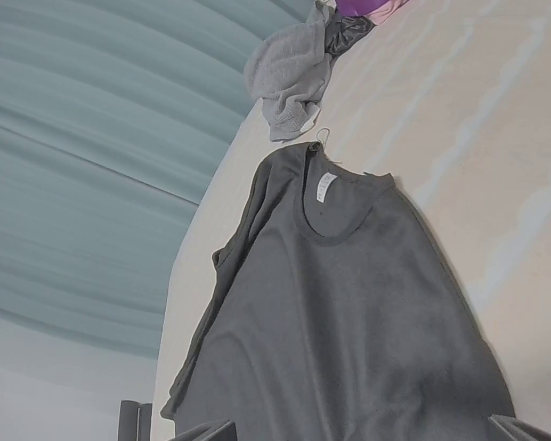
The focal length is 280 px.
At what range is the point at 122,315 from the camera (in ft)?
6.98

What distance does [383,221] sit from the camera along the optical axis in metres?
0.19

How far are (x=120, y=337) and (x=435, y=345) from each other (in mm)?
2769

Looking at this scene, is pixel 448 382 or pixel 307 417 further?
pixel 307 417

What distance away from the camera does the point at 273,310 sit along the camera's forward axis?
0.28m

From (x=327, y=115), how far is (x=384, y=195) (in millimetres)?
229

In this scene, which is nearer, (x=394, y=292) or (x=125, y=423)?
(x=394, y=292)

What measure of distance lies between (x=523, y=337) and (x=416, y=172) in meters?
0.13

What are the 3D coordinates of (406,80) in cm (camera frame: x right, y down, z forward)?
(11.9, -14.5, 24.8)

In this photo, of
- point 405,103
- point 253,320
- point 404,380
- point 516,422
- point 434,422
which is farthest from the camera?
point 253,320

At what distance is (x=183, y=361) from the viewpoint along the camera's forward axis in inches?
23.33

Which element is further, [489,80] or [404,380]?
[489,80]

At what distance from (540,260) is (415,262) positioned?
7.1cm

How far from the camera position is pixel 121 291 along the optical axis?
201.6 centimetres

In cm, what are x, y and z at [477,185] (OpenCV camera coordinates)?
(11.2, -2.6, 13.1)

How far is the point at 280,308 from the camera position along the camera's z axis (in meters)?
0.27

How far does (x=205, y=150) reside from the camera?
1647 millimetres

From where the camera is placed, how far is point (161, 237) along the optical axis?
73.35 inches

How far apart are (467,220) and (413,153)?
0.08m

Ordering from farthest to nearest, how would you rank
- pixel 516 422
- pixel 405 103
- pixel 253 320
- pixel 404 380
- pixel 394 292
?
pixel 253 320, pixel 405 103, pixel 394 292, pixel 404 380, pixel 516 422

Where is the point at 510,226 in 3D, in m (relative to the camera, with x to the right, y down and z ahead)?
(0.112, -0.003, 0.103)

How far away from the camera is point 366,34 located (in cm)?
42.4

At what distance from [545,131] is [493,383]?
13.5 centimetres
